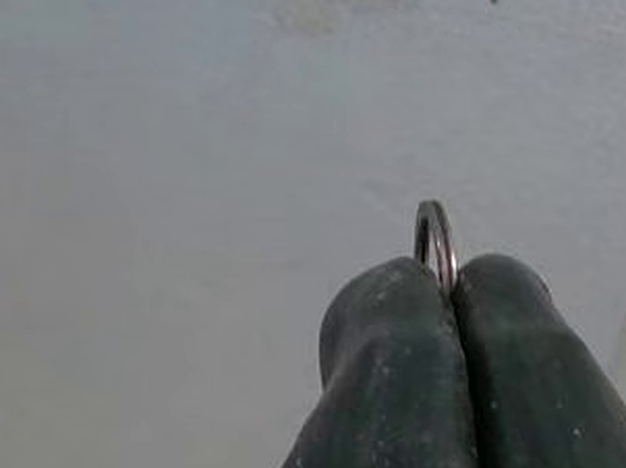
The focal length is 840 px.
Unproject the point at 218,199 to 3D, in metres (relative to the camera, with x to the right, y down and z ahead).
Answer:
(-0.060, -0.022, 0.552)

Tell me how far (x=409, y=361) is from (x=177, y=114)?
1.608 feet

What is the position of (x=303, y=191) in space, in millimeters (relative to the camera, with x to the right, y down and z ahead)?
(-5, -27, 525)

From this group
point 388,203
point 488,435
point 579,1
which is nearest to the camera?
point 488,435

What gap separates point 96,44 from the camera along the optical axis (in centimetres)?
54.7

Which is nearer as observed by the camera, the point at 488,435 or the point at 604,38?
the point at 488,435

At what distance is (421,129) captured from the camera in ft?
1.579

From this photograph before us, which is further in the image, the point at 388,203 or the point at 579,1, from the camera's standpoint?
the point at 388,203

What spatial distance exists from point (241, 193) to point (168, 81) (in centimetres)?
8.2

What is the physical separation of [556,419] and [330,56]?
0.441m

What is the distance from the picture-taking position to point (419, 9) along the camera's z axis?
45.9cm

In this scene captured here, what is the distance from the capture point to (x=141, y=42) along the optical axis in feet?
1.750

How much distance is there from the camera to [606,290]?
470mm

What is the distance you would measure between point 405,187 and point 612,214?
0.120m

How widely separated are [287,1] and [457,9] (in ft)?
0.327

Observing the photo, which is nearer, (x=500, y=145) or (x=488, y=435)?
(x=488, y=435)

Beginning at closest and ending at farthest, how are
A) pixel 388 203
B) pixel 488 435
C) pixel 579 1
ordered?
1. pixel 488 435
2. pixel 579 1
3. pixel 388 203

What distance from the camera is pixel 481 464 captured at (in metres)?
0.064

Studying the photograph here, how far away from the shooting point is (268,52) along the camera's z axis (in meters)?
0.502

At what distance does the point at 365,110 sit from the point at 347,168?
0.125 ft

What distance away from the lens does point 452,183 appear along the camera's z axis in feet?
1.590

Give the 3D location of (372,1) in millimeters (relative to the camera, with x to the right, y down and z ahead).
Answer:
(33, -129, 468)

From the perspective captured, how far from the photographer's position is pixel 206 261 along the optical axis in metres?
0.574
